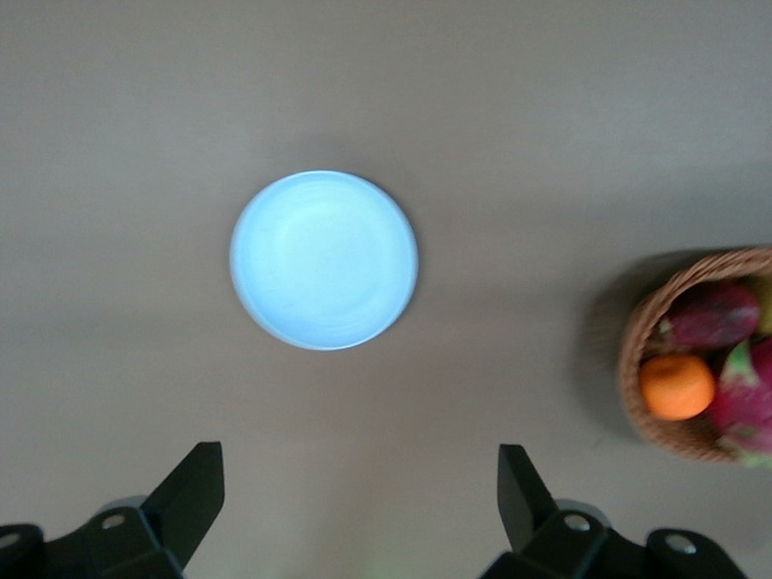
my fingertips and the light blue plate: how far apart? Answer: 15.1 inches.
